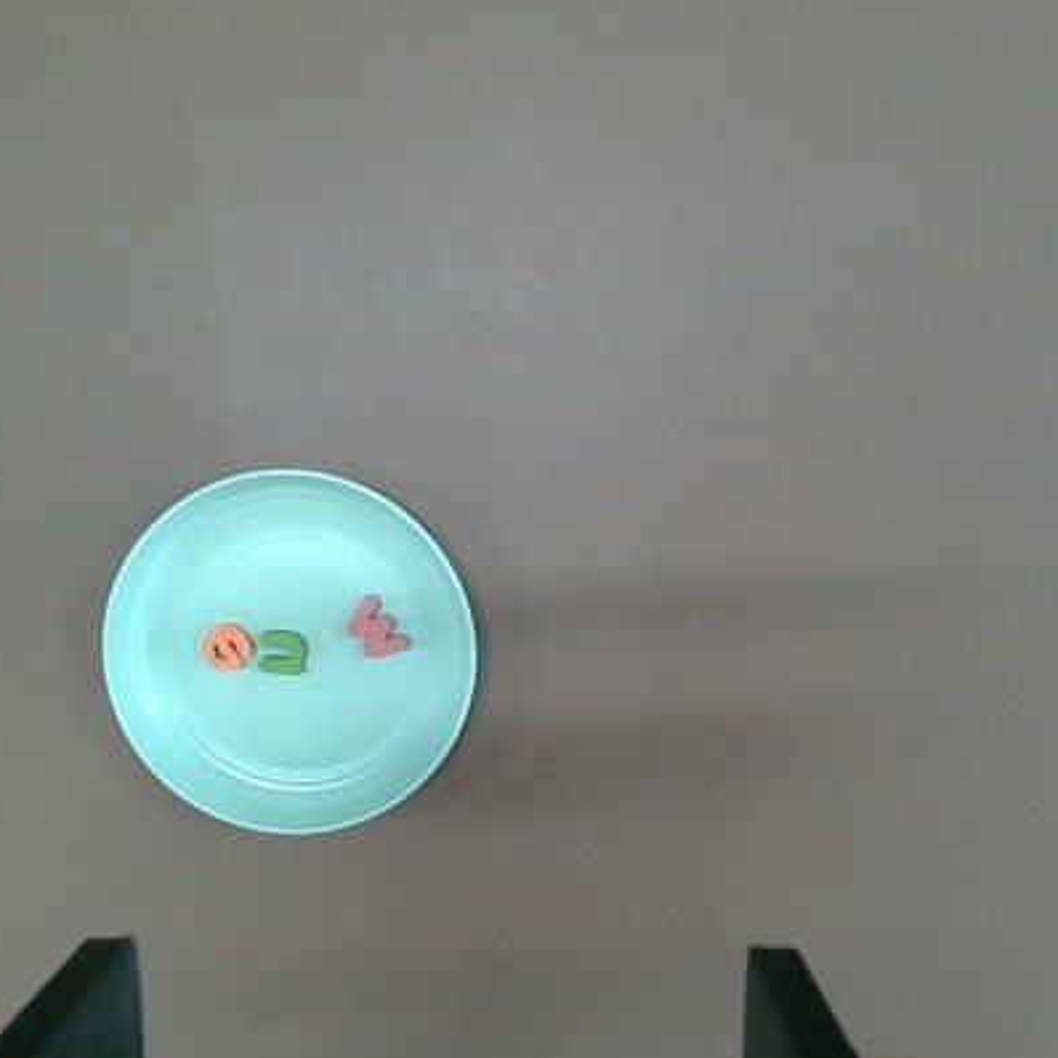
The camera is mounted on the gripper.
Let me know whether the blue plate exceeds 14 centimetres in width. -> Yes.
